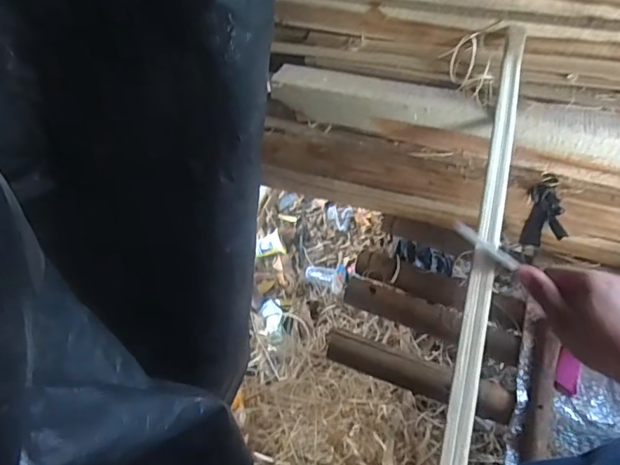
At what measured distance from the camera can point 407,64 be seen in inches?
24.94

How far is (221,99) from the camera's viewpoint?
357 mm

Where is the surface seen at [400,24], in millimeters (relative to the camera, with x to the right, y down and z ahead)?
(126, -290, 661)

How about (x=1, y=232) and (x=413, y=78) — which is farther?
(x=413, y=78)

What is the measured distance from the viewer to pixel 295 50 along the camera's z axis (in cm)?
68.1

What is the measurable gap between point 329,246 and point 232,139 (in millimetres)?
930

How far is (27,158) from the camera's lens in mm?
345

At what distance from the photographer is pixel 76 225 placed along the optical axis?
38.1 centimetres

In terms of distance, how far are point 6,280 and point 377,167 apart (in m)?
0.496

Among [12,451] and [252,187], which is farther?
[252,187]

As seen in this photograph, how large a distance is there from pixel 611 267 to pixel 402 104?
13.92 inches

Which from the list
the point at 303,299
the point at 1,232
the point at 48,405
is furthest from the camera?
the point at 303,299

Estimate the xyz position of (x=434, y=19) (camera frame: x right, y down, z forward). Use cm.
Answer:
(16.8, -28.8, 63.8)

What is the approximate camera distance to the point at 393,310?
65.1 centimetres

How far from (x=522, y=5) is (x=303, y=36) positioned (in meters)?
0.309

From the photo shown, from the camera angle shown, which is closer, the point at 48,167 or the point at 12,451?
the point at 12,451

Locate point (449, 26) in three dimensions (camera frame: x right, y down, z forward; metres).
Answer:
(0.188, -0.277, 0.636)

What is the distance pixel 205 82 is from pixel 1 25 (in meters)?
0.136

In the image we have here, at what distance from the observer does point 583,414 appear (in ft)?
1.748

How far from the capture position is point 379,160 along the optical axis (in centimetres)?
64.2

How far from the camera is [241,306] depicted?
498 mm

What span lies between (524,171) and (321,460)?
614 millimetres

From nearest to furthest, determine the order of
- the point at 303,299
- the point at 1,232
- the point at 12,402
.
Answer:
the point at 1,232, the point at 12,402, the point at 303,299
